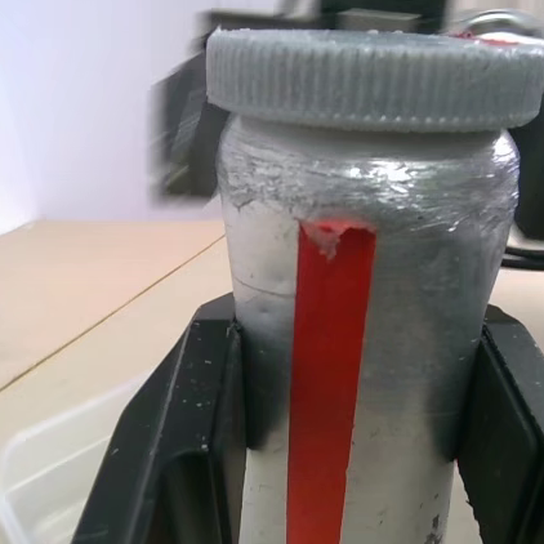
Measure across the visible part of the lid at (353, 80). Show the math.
Actual span ≈ 4.3 cm
Opposite edges: (207, 77), (542, 86)
Span in the image = √((542 - 207)² + (86 - 77)²) = 335 px
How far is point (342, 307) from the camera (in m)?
0.065
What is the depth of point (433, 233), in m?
0.062
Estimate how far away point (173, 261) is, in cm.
56.3
